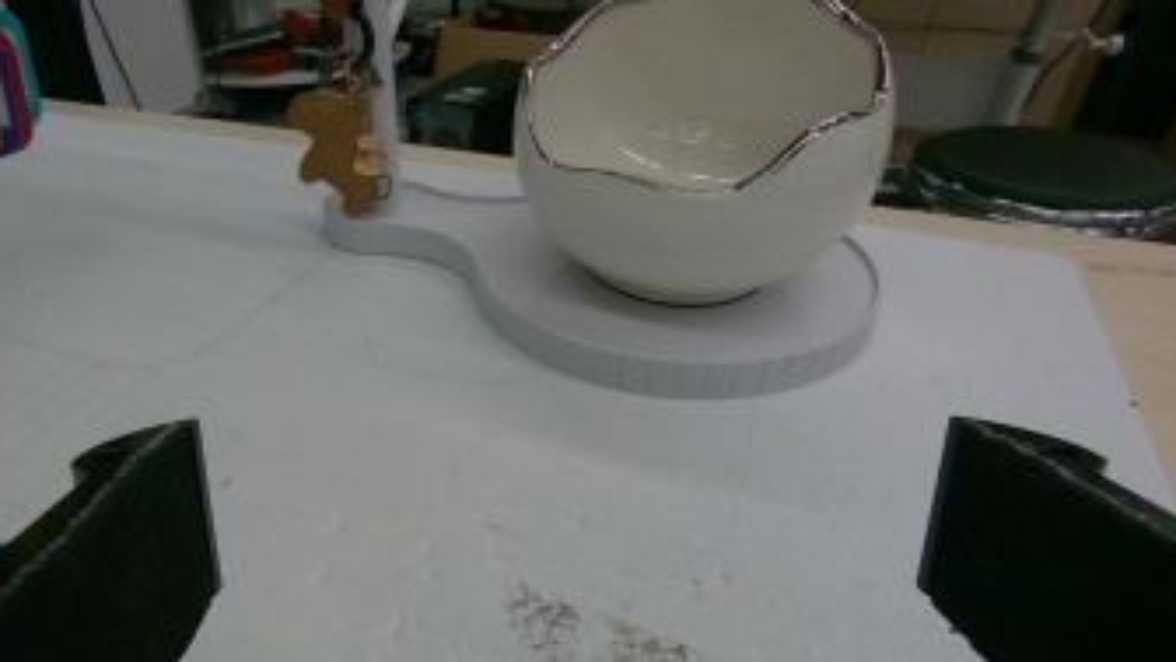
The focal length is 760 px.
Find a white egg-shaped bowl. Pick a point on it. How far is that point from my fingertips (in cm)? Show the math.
Where the fingertips would meet: at (545, 477), depth ≈ 11.2 cm
White egg-shaped bowl: at (705, 131), depth ≈ 32.4 cm
Ahead = object depth − fingertip depth = 32.4 − 11.2 = 21.2 cm
Right of the fingertips ≈ 8.6 cm
Down from the fingertips ≈ -13.2 cm
Straight-line distance = √(ahead² + right² + down²) = √(21.2² + 8.6² + (-13.2)²) = 26.4 cm
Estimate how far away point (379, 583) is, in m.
0.20
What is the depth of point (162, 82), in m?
2.03
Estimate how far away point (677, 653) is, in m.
0.19
